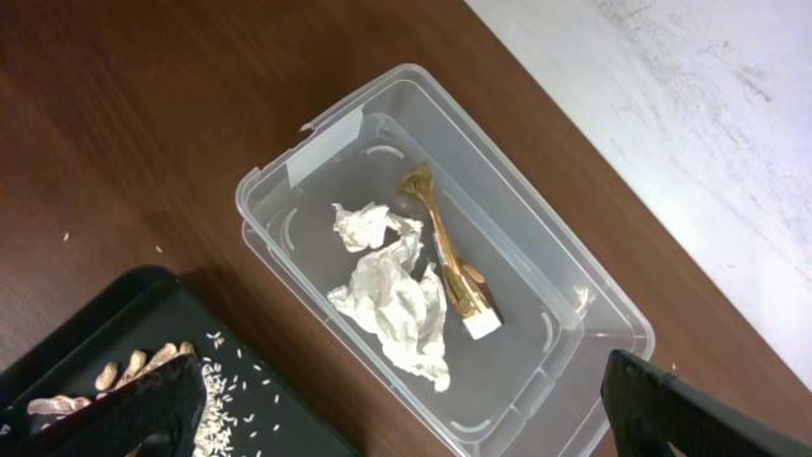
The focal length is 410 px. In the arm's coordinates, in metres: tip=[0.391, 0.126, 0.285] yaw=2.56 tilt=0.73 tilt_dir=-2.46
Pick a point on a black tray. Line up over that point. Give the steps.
Black tray: pixel (145, 312)
Going straight down, the gripper lands at: (320, 338)
Error right in the image ≈ -0.143 m
Error up in the image ≈ 0.019 m
Image right, in the arm's axes = (cos(yaw), sin(yaw)) = (cos(2.56), sin(2.56)) = (-0.836, 0.549)
Image up, in the arm's axes = (-sin(yaw), cos(yaw)) = (-0.549, -0.836)
Move = error right * image right + error up * image up = -0.143 * (-0.836, 0.549) + 0.019 * (-0.549, -0.836) = (0.109, -0.094) m
Goal = tip + move = (0.391, 0.126) + (0.109, -0.094) = (0.500, 0.032) m
Distance to move = sqrt(0.109^2 + (-0.094)^2) = 0.144 m
Already lined up (within 0.02 m)? 0.144 >= 0.02, so no
